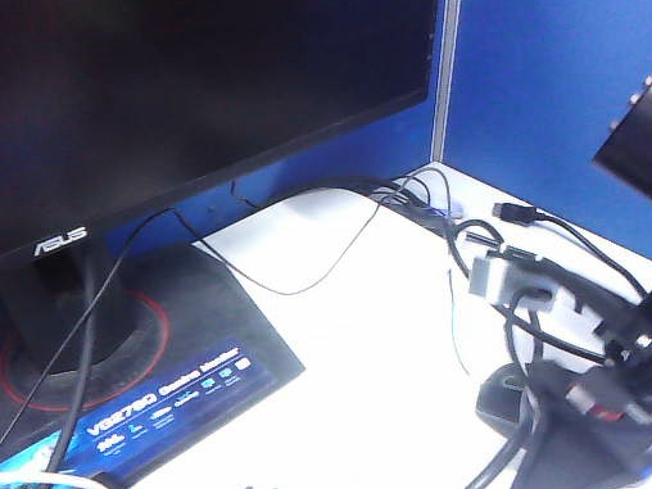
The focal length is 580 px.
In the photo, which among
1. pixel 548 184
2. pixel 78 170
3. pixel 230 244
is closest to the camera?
pixel 78 170

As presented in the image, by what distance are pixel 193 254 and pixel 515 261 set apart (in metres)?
0.32

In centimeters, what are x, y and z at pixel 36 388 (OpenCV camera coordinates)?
(-20.0, 10.0, 40.0)

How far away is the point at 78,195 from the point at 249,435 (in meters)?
0.19

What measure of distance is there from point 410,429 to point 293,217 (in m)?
0.27

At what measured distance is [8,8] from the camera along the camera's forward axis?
0.28 meters

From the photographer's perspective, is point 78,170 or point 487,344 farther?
point 487,344

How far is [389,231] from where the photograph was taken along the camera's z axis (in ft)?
1.88

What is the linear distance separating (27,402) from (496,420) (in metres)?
0.32

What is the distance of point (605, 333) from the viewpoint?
0.894 ft

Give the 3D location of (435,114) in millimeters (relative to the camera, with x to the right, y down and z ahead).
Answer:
(141, -167, 759)

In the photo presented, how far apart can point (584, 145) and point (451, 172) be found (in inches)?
7.16

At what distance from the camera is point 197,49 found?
1.168ft

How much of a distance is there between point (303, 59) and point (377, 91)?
9.2cm

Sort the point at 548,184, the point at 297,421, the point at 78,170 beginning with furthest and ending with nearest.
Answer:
the point at 548,184 > the point at 297,421 > the point at 78,170

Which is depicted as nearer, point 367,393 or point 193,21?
point 193,21

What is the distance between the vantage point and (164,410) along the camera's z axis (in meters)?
0.40

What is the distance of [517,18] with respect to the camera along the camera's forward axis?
628 millimetres

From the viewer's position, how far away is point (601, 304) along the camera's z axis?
0.919 feet

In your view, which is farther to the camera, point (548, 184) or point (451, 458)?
point (548, 184)

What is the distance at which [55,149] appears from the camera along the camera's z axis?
0.32 meters

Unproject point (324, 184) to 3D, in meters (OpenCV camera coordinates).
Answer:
(-0.002, -0.067, 0.651)

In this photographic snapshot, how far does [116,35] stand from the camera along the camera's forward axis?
319 mm
